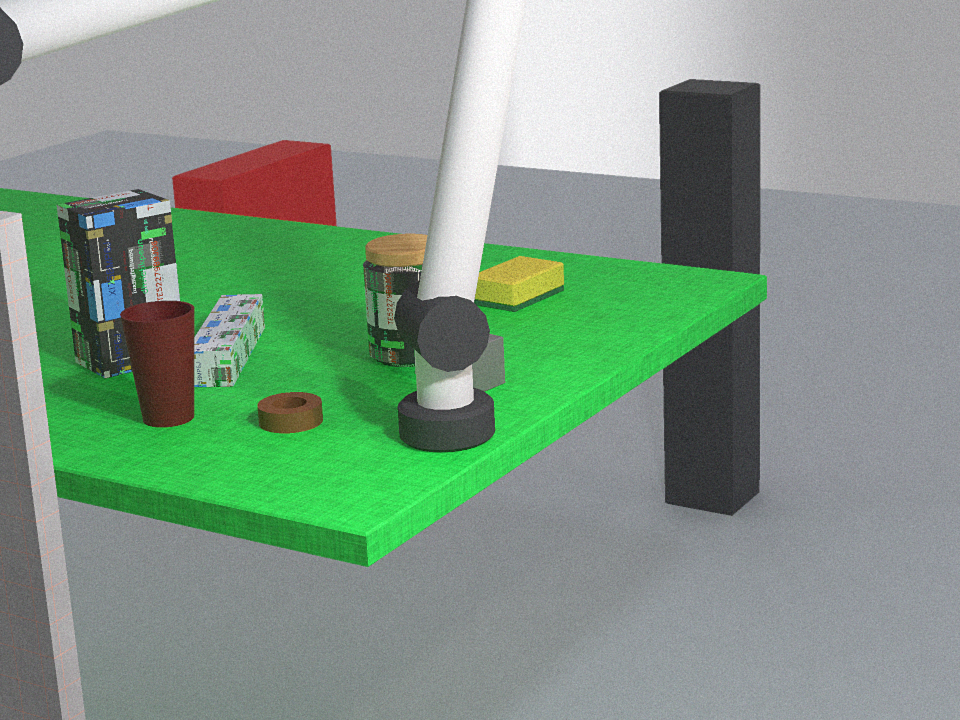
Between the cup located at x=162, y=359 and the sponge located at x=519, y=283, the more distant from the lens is the sponge.
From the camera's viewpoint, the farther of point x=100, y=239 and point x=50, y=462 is point x=100, y=239.
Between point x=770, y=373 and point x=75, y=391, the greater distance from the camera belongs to point x=770, y=373.
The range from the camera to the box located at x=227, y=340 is 1.9 m.
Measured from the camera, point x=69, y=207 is 1.9 m away.
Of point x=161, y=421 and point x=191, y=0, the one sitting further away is point x=161, y=421.
